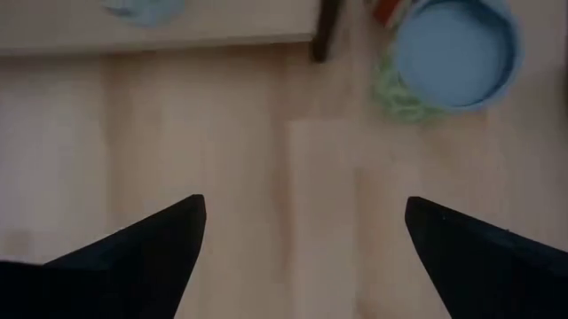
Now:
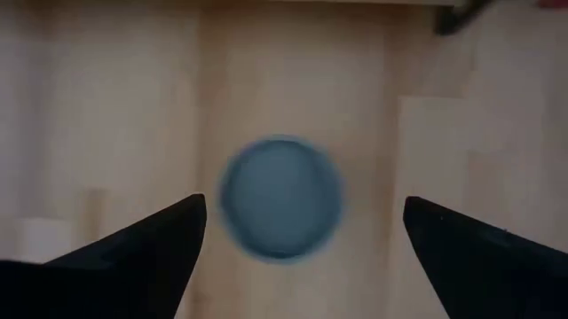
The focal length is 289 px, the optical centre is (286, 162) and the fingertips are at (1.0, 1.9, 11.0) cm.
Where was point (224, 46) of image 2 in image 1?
[129, 92]
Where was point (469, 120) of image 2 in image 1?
[351, 136]
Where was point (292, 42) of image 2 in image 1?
[190, 83]
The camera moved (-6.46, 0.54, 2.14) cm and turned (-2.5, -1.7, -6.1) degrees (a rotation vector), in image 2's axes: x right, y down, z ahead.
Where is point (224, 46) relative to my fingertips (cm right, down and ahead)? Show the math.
In image 1: (129, 92)
Lens distortion: small
Without the rotation = (129, 92) rotated by (2.5, 1.7, 6.1) degrees = (147, 64)
Shift in x = 147 − 224 = -77 px
Pixels from centre = 147 − 286 = -139 px
Depth = (focal length × move right − pixels from centre × move ahead) / shift = (289 × (-6.46) − (-139) × 2.14) / (-77) = (-1866.94 − (-297.46)) / (-77) = -1569.48 / (-77) = 20.4 cm
Right of the camera = (x − centre x) × depth / focal length = (224 − 286) × 20.4 / 289 = -4.4 cm
Down from the camera = (y − centre y) × depth / focal length = (46 − 162) × 20.4 / 289 = -8.2 cm
Offset = (right, down, depth) − fingertips = (-4.4, -8.2, 20.4) − (1.0, 1.9, 11.0) = (-5.4, -10.1, 9.4) cm
Between the fingers? no
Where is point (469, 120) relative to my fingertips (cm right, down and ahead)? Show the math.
In image 1: (351, 136)
Lens distortion: small
Without the rotation = (351, 136) rotated by (2.5, 1.7, 6.1) degrees = (363, 131)
Shift in x = 363 − 469 = -106 px
Pixels from centre = 363 − 286 = 77 px
Depth = (focal length × move right − pixels from centre × move ahead) / shift = (289 × (-6.46) − 77 × 2.14) / (-106) = (-1866.94 − 164.78) / (-106) = -2031.72 / (-106) = 19.2 cm
Right of the camera ≈ 12.4 cm
Down from the camera ≈ -2.9 cm
Offset = (right, down, depth) − fingertips = (12.4, -2.9, 19.2) − (1.0, 1.9, 11.0) = (11.4, -4.8, 8.2) cm
Between the fingers? no
